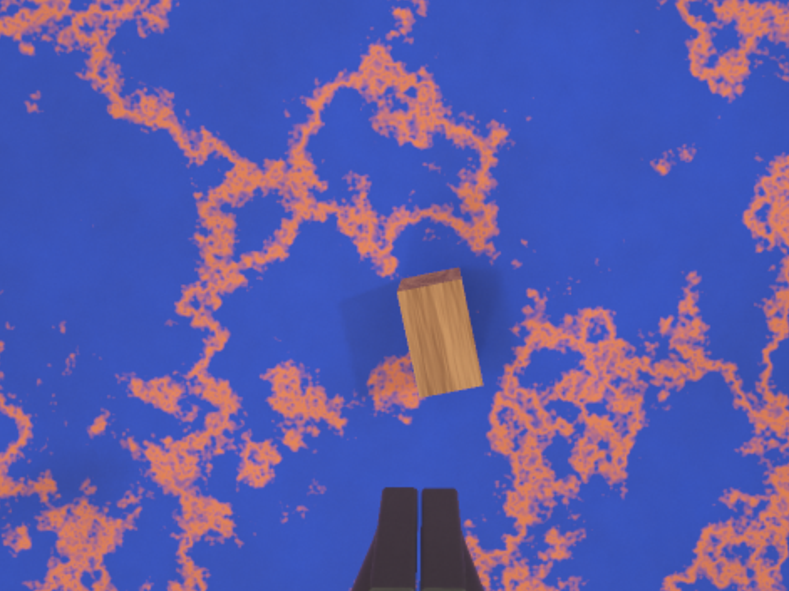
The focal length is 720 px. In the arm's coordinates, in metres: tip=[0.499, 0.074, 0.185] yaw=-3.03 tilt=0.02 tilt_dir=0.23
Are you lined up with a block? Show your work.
Block: at (439, 332)
Where the gripper would land: (428, 363)
Offset right in the picture ~ 0.004 m
Offset up in the picture ~ 0.013 m
Picture right, in the arm's axes = (cos(yaw), sin(yaw)) = (cos(-3.03), sin(-3.03)) = (-0.994, -0.111)
Picture up, in the arm's axes = (-sin(yaw), cos(yaw)) = (0.111, -0.994)
Move = offset right * picture right + offset up * picture up = 0.004 * (-0.994, -0.111) + 0.013 * (0.111, -0.994) = (-0.003, -0.013) m
Target = tip + move = (0.499, 0.074) + (-0.003, -0.013) = (0.496, 0.061) m
Length of the move = sqrt((-0.003)**2 + (-0.013)**2) = 0.013 m
Lined up (within 0.02 m)? 0.013 < 0.02, so yes
